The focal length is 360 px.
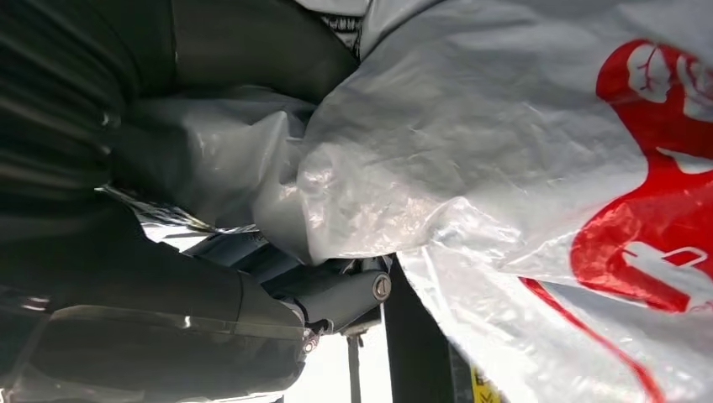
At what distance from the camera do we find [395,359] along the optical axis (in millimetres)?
300

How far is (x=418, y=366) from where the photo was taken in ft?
0.98
